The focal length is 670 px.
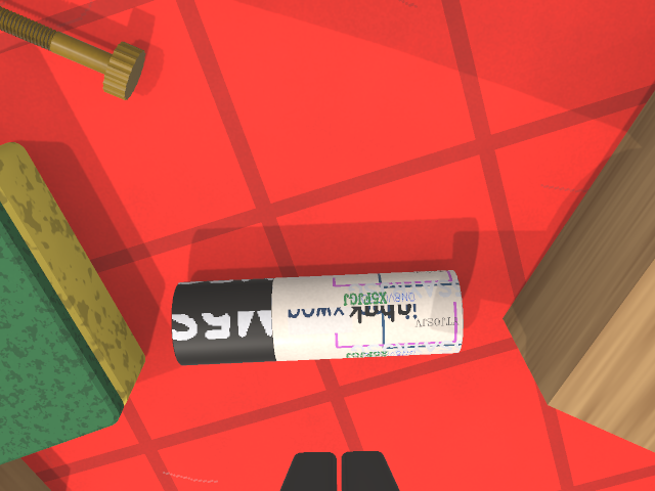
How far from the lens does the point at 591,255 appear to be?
15.6 cm

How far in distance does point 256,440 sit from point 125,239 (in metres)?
0.070

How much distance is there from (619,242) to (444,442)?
0.084 meters

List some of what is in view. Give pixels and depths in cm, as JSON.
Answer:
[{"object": "battery", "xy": [316, 317], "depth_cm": 16.1}, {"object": "bolt", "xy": [114, 65], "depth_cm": 14.7}]

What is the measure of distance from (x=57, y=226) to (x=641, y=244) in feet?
0.438

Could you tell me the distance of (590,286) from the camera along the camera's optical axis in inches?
5.93

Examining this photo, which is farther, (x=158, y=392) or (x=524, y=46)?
(x=158, y=392)

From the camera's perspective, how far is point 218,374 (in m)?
0.190

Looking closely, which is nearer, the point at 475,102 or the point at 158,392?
the point at 475,102

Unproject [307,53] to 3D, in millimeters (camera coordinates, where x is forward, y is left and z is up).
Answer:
(157, 5, 45)

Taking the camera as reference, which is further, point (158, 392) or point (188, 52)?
point (158, 392)

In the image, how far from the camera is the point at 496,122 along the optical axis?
163 mm

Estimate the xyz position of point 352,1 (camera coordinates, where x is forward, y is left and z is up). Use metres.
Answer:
(0.153, -0.006, 0.055)

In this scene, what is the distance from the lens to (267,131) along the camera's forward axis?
0.164 meters

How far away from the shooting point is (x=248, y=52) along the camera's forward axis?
157 mm

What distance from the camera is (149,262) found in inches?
6.96

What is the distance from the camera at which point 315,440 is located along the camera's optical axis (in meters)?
0.198

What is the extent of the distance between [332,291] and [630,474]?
116mm
